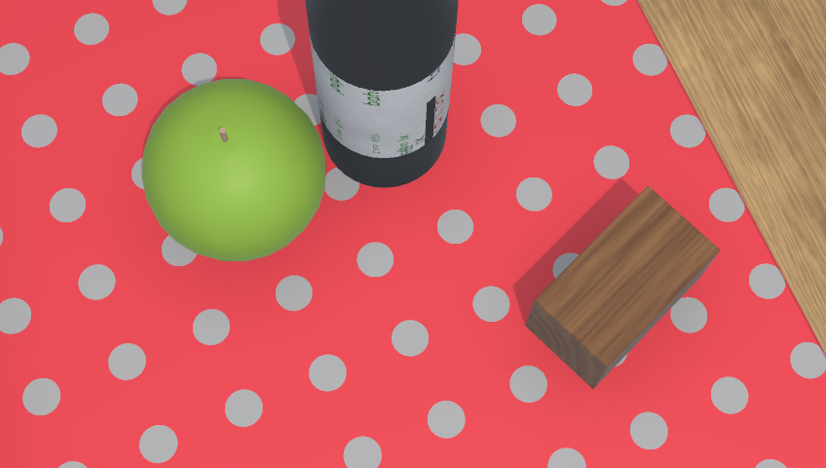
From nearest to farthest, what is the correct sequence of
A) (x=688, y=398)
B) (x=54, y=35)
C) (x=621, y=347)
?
1. (x=621, y=347)
2. (x=688, y=398)
3. (x=54, y=35)

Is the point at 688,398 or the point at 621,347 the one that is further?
the point at 688,398

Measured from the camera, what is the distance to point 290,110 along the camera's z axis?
62.0 centimetres

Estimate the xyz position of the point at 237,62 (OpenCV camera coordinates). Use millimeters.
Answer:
(-86, -84, 695)

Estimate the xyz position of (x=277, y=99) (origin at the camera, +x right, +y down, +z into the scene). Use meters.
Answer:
(-0.059, -0.059, 0.620)

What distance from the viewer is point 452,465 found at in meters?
0.636

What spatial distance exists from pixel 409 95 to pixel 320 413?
159 millimetres

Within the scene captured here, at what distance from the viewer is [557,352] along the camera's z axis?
646mm

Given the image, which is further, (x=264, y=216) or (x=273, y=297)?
(x=273, y=297)

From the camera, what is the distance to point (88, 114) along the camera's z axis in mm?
685

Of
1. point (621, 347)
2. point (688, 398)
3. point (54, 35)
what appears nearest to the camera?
point (621, 347)

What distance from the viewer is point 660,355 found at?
25.68 inches

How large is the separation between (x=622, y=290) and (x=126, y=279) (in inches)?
9.04

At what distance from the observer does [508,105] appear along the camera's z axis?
0.689 m

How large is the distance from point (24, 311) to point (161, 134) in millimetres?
114

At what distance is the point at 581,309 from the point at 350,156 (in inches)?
5.03

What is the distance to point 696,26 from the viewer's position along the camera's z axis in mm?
1685

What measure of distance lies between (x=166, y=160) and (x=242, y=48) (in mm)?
111

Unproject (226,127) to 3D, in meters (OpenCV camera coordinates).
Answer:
(-0.079, -0.045, 0.603)

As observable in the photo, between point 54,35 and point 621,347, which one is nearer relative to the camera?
point 621,347

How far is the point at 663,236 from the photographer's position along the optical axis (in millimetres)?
621

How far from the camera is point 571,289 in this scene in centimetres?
61.3

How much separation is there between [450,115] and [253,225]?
130 millimetres
